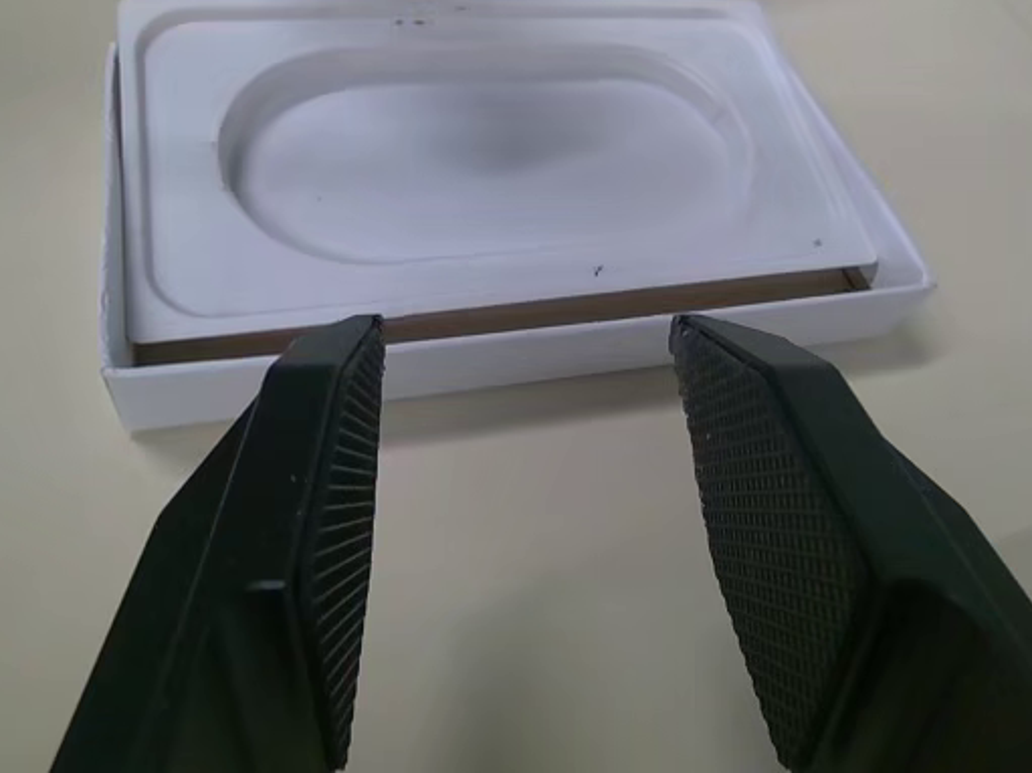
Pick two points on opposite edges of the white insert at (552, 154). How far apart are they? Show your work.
Actual span ≈ 16.6 cm
Edge pixels: (124, 172), (822, 144)
Apparent span = √((822 - 124)² + (172 - 144)²) = 699 px
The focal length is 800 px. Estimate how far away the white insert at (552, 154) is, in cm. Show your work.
Depth = focal length × actual span / apparent span = 800 × 16.6 / 699 = 19.0 cm
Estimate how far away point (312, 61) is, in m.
0.19
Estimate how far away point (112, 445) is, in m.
0.15
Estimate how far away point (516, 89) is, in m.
0.21
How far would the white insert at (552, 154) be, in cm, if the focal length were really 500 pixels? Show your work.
Depth = focal length × actual span / apparent span = 500 × 16.6 / 699 = 11.9 cm
